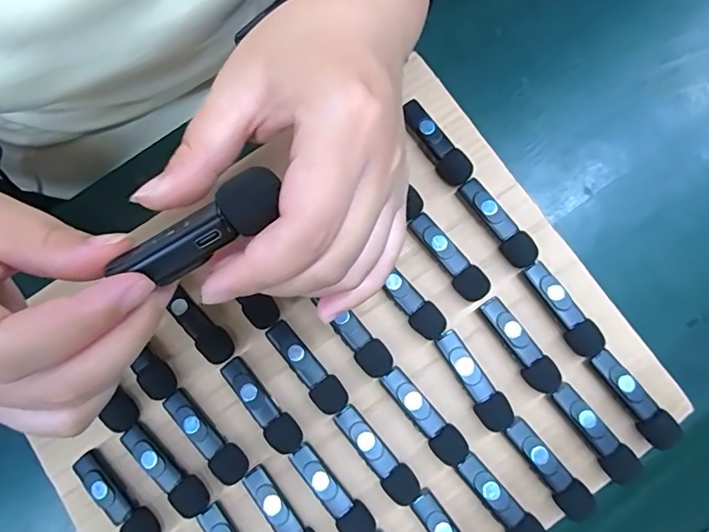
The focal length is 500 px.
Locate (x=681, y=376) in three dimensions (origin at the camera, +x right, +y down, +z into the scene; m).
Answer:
(0.203, 0.069, 0.316)

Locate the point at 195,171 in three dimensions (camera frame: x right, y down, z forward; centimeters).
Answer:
(-5.6, -3.3, 17.4)

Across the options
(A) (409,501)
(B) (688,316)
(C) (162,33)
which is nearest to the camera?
(C) (162,33)

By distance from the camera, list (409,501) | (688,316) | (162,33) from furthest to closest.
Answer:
(688,316) > (409,501) > (162,33)

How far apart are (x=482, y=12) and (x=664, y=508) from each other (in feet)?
1.135

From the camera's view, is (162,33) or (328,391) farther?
(328,391)

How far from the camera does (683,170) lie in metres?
0.345

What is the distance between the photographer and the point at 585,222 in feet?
1.102

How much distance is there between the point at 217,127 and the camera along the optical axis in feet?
0.574

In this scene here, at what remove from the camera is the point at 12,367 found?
13.9 centimetres

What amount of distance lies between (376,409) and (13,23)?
269mm

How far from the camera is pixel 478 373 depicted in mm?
299

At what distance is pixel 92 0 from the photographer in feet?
0.706

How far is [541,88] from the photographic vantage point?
352mm

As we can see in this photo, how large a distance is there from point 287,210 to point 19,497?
0.932ft

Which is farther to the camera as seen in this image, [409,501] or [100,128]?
[100,128]

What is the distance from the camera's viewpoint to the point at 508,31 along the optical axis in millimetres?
360

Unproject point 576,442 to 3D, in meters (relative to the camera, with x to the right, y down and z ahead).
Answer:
(0.135, 0.108, 0.308)

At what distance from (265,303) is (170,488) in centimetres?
11.9

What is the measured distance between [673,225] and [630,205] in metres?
0.030

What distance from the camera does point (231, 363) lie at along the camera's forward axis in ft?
1.000

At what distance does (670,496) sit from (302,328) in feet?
0.803

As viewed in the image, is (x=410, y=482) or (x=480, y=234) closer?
(x=410, y=482)
